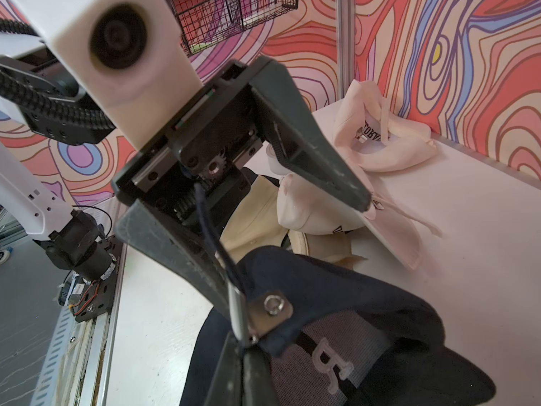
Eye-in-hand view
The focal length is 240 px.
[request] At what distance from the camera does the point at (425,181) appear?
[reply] About 18.7 in.
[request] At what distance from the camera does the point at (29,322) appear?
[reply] About 17.1 in.
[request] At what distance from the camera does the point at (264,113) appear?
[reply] About 5.4 in.
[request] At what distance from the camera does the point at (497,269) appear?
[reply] About 13.7 in.
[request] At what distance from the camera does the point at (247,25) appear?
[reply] About 20.6 in.
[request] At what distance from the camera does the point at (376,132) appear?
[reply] About 22.9 in.
